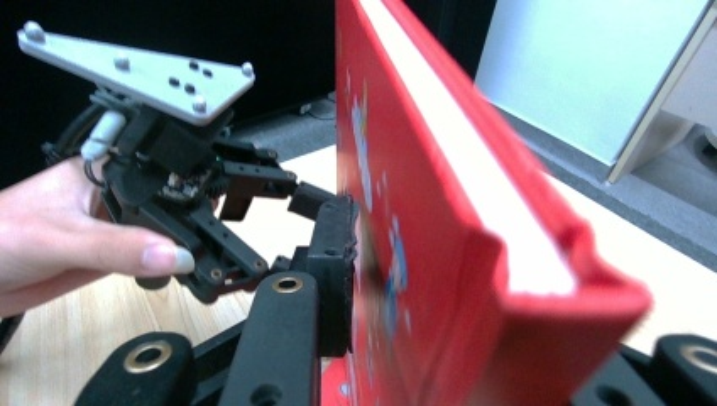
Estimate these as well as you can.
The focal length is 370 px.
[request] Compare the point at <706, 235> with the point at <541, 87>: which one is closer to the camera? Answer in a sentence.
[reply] Out of the point at <706, 235> and the point at <541, 87>, closest to the camera is the point at <706, 235>.
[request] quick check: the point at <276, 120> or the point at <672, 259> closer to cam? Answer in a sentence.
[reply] Looking at the point at <276, 120> and the point at <672, 259>, the camera sits closer to the point at <672, 259>.
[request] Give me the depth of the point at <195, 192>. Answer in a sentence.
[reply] The point at <195, 192> sits 19 cm from the camera.
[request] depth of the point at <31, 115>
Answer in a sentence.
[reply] Seen from the camera, the point at <31, 115> lies at a depth of 104 cm.
